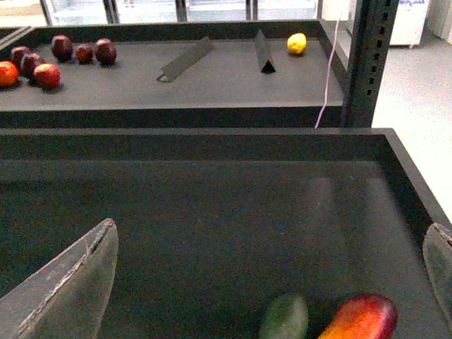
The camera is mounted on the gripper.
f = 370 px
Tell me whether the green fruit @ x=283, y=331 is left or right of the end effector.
Right.

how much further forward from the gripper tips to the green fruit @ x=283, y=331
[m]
0.20 m.

